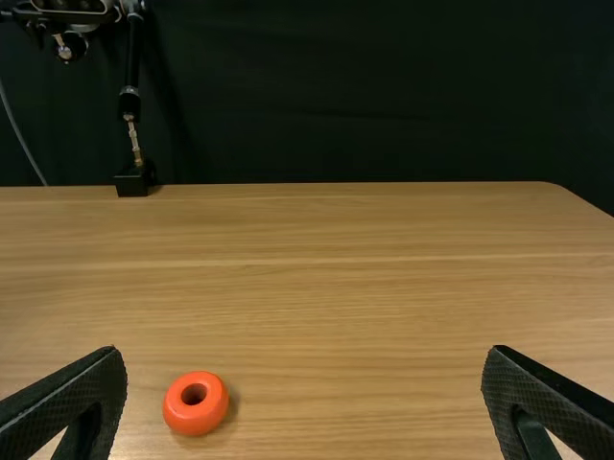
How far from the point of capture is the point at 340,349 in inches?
12.24

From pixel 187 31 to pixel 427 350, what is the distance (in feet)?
1.97

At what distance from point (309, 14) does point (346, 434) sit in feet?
1.95

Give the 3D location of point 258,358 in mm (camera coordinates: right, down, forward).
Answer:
(-34, 104, 302)

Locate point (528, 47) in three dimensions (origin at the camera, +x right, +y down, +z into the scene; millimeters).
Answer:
(372, -303, 603)

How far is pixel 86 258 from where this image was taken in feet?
1.41

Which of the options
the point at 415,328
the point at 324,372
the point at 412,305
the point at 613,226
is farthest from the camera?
the point at 613,226

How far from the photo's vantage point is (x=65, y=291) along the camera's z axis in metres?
0.38

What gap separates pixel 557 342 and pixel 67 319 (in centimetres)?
43.8

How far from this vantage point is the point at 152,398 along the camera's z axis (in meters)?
0.27

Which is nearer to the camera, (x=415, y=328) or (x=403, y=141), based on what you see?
(x=415, y=328)

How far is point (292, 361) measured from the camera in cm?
30.0

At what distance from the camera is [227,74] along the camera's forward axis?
63.5cm

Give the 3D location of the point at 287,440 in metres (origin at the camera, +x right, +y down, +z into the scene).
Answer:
(-0.009, 0.137, 0.243)

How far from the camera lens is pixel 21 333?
325 mm

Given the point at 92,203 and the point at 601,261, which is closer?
the point at 601,261

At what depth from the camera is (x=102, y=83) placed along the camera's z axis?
0.64 metres

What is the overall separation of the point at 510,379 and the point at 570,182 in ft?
2.58

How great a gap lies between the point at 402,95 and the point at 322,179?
204 mm

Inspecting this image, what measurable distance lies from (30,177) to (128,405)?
654 mm

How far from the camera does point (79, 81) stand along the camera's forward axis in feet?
2.10

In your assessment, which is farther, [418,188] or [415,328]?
[418,188]

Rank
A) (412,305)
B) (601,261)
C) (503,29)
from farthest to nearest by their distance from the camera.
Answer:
(503,29)
(601,261)
(412,305)
